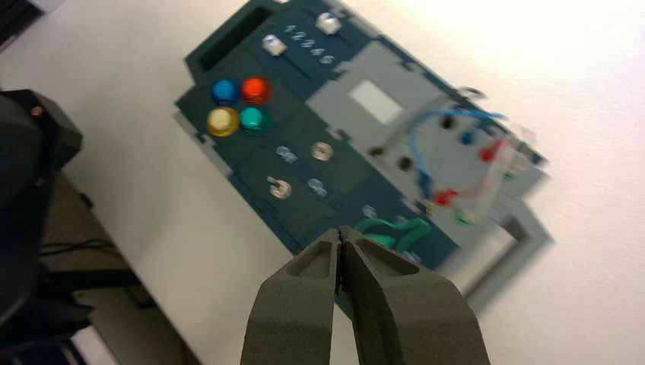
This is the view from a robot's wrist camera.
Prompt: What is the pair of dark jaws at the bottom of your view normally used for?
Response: They are used for gripping and holding objects.

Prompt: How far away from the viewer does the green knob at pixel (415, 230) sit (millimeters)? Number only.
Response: 283

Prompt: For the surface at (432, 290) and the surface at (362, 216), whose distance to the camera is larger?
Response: surface at (362, 216)

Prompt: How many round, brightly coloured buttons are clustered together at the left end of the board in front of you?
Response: Four buttons

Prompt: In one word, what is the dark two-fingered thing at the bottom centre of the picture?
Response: Gripper

